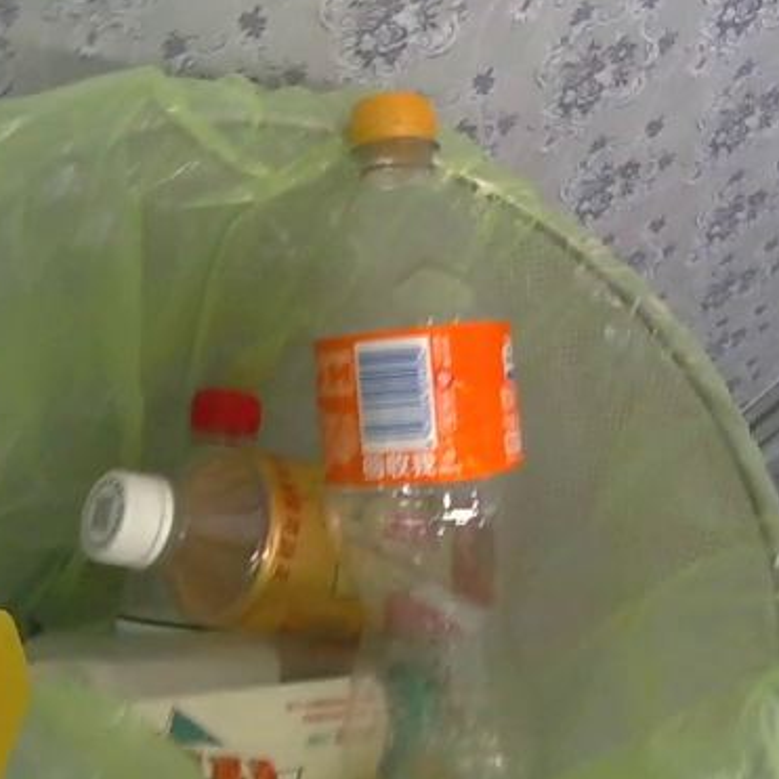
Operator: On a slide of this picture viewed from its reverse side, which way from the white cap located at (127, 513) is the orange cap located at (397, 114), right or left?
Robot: Left.
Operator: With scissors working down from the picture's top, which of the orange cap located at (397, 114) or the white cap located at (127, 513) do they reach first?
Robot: The orange cap.
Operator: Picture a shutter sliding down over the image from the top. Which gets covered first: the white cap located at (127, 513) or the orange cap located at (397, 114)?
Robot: The orange cap.
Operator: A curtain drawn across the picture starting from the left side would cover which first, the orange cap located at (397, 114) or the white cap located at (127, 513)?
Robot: The white cap.
